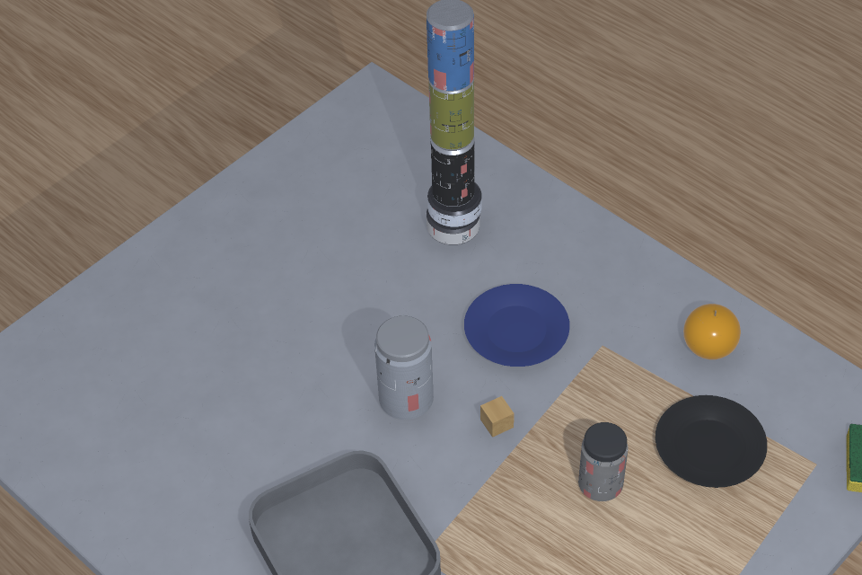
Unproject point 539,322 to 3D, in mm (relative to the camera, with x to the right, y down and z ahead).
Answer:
(163, 52, 2374)

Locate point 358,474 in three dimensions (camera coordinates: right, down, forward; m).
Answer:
(-0.101, 0.263, 2.208)

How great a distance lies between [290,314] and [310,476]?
1.052 feet

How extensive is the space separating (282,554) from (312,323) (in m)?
0.401

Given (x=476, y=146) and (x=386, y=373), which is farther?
(x=476, y=146)

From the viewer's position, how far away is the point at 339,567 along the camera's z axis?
83.25 inches

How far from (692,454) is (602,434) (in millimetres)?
179

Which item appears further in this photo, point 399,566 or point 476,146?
point 476,146

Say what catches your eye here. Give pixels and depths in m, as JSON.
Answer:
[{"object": "plate", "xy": [711, 441], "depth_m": 2.229}, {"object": "can", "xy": [452, 117], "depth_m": 2.290}]

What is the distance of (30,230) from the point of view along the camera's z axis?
3410 millimetres

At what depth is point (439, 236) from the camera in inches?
97.28

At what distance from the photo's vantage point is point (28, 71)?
3.736m

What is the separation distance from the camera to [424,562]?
211.6 centimetres

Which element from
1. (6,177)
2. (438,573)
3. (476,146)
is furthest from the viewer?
(6,177)

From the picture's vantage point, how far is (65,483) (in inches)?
87.15

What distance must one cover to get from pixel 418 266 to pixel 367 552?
0.515 m

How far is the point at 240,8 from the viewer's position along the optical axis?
3.864 metres

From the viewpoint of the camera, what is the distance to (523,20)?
3812 mm
